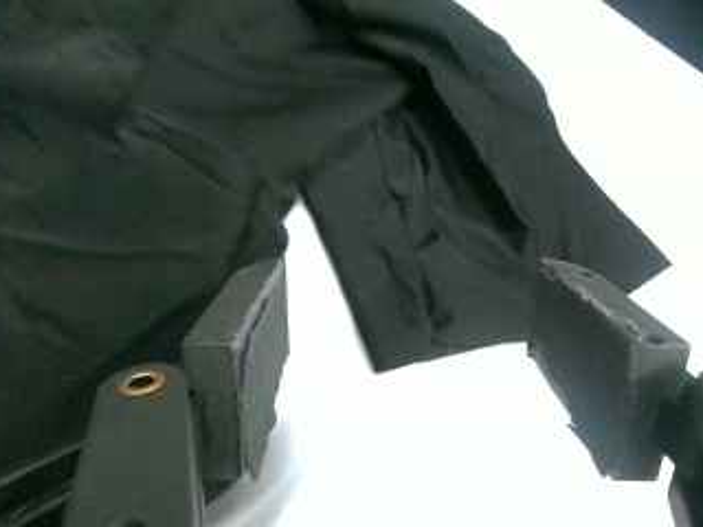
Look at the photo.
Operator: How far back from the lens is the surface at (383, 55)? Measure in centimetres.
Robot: 24.5 cm
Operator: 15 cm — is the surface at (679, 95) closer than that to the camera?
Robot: no
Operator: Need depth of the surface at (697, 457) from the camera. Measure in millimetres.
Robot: 60 mm
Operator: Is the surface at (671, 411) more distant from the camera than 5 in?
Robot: no
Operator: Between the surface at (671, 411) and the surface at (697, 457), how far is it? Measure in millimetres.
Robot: 7 mm
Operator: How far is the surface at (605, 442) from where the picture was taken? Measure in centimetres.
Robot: 7.3 cm
